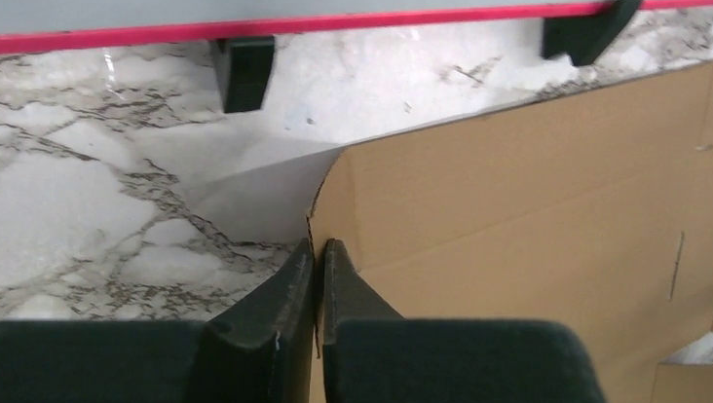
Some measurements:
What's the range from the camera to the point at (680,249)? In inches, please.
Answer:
12.4 in
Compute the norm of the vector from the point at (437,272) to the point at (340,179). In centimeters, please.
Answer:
7.8 cm
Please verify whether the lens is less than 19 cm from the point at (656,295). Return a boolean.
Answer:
false
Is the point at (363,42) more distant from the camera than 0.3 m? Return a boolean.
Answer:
false
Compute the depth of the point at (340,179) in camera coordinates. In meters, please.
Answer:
0.174 m
